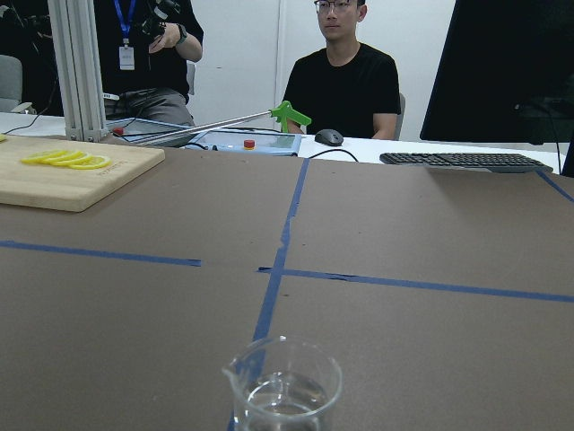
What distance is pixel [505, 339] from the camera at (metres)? around 0.31m
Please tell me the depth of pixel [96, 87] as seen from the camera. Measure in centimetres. around 71cm
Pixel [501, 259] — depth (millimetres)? around 429mm
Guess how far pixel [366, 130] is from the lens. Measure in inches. around 68in
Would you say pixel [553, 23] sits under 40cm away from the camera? no
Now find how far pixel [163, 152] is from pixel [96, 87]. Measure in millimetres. around 174mm
